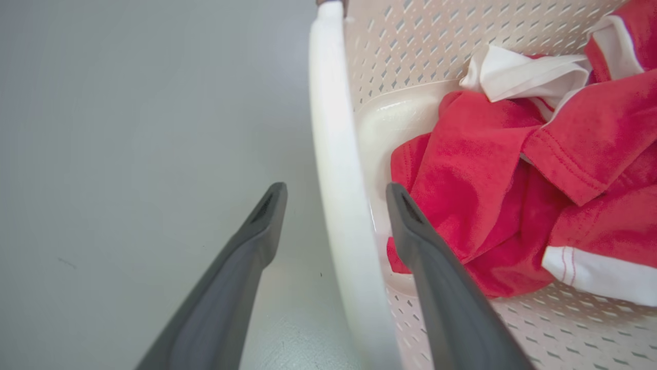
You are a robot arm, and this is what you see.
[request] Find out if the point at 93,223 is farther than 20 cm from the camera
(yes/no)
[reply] Yes
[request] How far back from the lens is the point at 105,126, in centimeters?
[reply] 29.4 cm
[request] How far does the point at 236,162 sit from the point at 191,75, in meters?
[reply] 0.126 m
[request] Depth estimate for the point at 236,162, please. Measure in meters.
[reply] 0.300 m
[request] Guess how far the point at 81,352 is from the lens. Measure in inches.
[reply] 10.2 in
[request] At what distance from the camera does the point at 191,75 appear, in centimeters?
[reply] 30.9 cm
